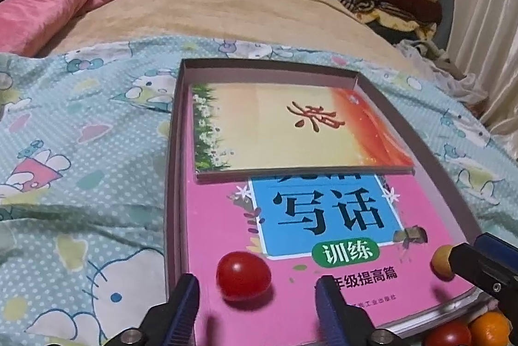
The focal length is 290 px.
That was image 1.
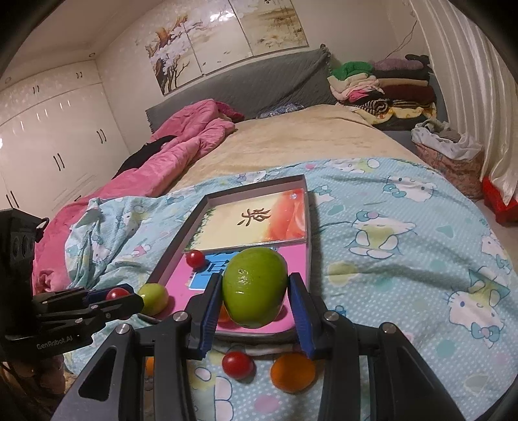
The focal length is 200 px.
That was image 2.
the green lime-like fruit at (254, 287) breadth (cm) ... 3.7
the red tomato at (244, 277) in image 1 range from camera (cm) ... 13.3
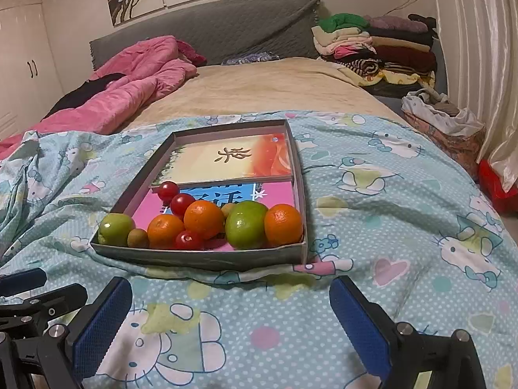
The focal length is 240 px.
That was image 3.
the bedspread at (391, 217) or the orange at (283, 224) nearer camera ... orange
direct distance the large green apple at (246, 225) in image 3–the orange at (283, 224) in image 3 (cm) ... 3.7
